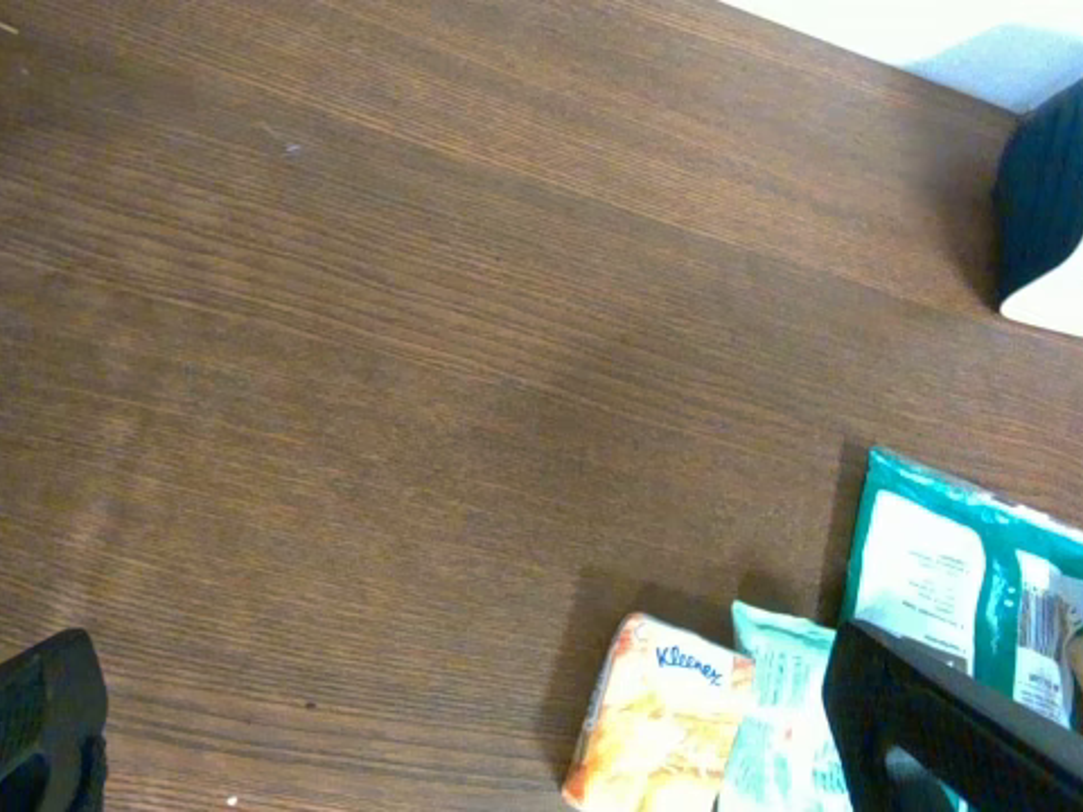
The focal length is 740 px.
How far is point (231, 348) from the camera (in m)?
0.301
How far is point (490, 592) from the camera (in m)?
0.303
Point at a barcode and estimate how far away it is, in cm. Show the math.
Location: (1041, 607)
Endpoints: (1040, 653), (1047, 592)
Size in pixels = sqrt((1047 - 1040)**2 + (653 - 592)**2) = 61 px
Physical size ~ 2.9 cm
Distance from the camera = focal length * physical size / size in pixels = 740 * 2.9 / 61 = 35.2 cm
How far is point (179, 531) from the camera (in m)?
0.280
